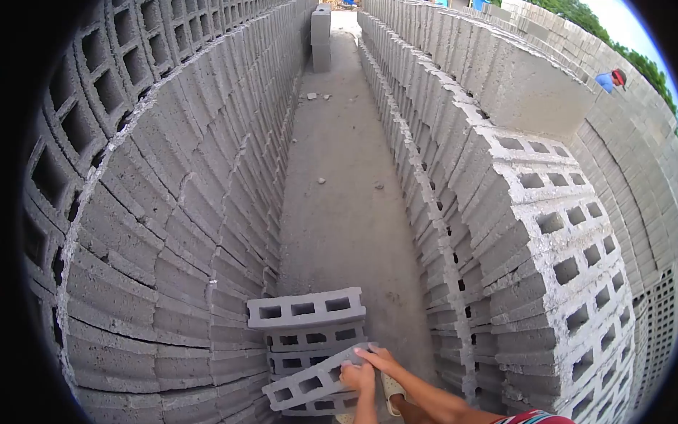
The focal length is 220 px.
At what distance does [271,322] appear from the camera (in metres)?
0.649

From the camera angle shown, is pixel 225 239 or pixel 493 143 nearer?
pixel 493 143

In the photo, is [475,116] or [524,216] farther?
[475,116]

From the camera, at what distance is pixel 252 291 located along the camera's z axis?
2.674 ft

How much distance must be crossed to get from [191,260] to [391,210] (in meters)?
1.121

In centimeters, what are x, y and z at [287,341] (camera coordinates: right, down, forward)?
(-23.0, 54.1, 79.8)

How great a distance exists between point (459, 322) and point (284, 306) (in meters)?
0.578

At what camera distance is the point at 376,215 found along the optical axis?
1312mm

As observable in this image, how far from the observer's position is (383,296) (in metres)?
1.061

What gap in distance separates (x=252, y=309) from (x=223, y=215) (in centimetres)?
33.4

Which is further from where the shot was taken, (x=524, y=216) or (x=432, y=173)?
(x=432, y=173)

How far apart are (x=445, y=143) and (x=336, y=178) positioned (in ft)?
3.528

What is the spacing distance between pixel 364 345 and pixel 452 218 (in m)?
0.502

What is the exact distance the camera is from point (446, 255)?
0.676m

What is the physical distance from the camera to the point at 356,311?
64.7cm

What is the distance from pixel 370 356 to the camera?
17.86 inches

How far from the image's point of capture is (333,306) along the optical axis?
0.664 metres

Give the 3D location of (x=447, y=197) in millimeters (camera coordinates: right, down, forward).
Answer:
(375, -52, 700)

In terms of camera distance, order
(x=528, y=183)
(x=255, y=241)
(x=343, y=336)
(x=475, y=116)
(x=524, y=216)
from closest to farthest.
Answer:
(x=524, y=216)
(x=528, y=183)
(x=475, y=116)
(x=343, y=336)
(x=255, y=241)

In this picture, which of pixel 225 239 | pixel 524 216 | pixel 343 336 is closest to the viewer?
pixel 524 216

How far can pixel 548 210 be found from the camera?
0.275 meters

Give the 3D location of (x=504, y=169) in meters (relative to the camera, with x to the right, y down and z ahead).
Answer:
(0.312, -0.084, 0.328)

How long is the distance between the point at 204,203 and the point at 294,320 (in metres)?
0.451
